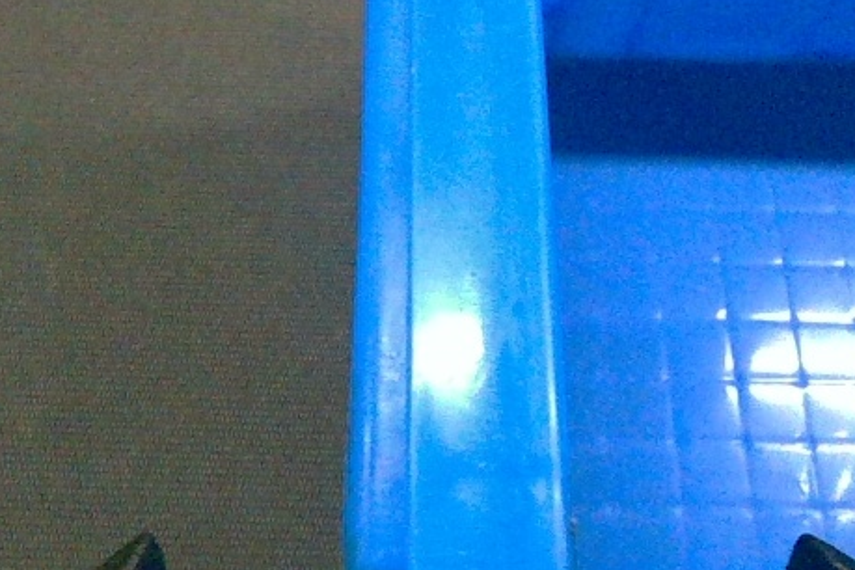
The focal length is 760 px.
Along the approach axis, how far is the blue crate @ [673, 334] ahead of the jaws?
=> The blue crate @ [673, 334] is 14.6 cm ahead.
Please report the left/right offset of the blue crate @ [673, 334] from the gripper.
=> It comes to 7.6 cm to the right.
